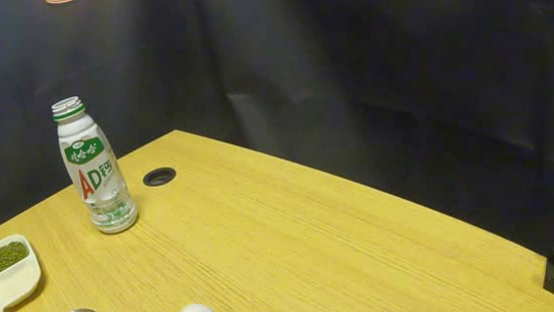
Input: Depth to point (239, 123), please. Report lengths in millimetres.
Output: 877 millimetres
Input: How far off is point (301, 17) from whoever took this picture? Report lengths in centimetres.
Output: 69.6 centimetres
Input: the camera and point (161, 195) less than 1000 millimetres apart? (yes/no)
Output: Yes
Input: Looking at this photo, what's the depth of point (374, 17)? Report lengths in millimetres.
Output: 577 millimetres
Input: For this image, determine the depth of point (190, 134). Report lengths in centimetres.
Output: 68.2 centimetres
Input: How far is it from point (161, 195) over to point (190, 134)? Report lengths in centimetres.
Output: 26.7 centimetres
